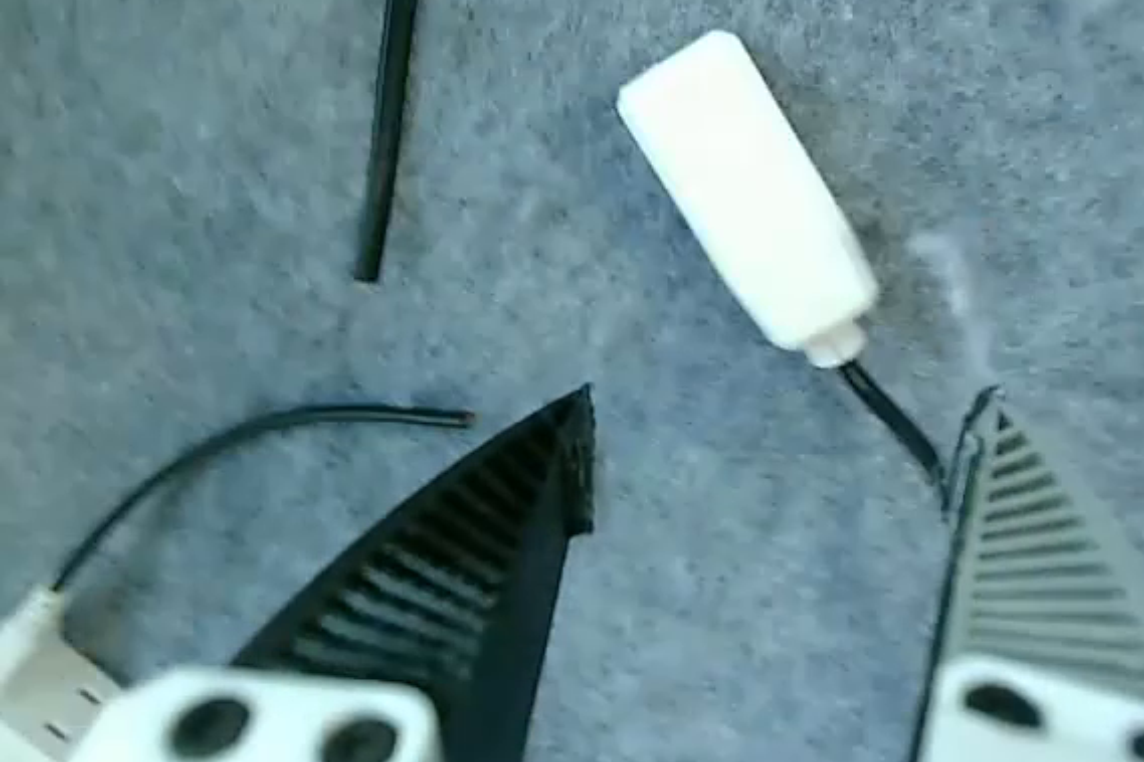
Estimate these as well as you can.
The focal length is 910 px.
[INFO] the white plug at pixel (704, 117) max extent: 6.3 cm.
[INFO] breadth of the white plug at pixel (704, 117): 2.3 cm.
[INFO] the white plug at pixel (704, 117) camera range: 15.3 cm.
